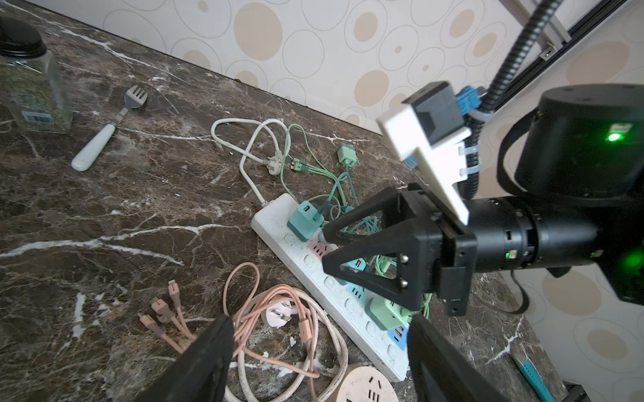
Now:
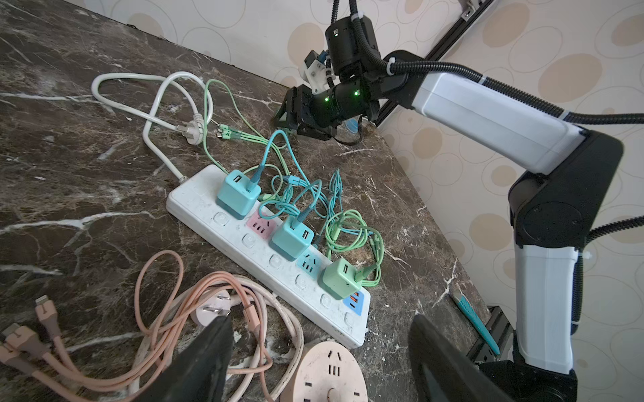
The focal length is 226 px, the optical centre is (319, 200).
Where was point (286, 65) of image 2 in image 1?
[351, 105]
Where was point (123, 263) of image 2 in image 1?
[219, 264]
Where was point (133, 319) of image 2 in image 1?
[222, 308]
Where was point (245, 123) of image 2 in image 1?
[312, 157]
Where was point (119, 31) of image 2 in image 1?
[230, 86]
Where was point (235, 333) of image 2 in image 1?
[291, 338]
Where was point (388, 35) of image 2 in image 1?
[454, 77]
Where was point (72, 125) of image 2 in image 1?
[198, 157]
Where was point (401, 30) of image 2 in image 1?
[469, 72]
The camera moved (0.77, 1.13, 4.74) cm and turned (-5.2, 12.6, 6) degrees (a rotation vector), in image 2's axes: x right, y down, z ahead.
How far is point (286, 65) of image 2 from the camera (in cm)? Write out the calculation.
Same point in image 1: (351, 105)
Lens distortion: small, but non-square pixels can throw off triangulation
Depth by eye ≈ 61.9 cm
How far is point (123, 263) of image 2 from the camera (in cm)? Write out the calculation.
Same point in image 1: (219, 264)
Lens distortion: small
Corrected for the turn = (219, 264) rotated by (5.2, -12.6, -6) degrees = (163, 263)
Disparity in x = 163 − 123 = 40 px
Pixels from centre = 163 − 319 = -156 px
Depth = (focal length × move right − pixels from centre × move ahead) ÷ disparity = (226 × 0.77 − (-156) × 4.74) ÷ 40 = (174.02 − (-739.44)) ÷ 40 = 913.46 ÷ 40 = 22.8 cm
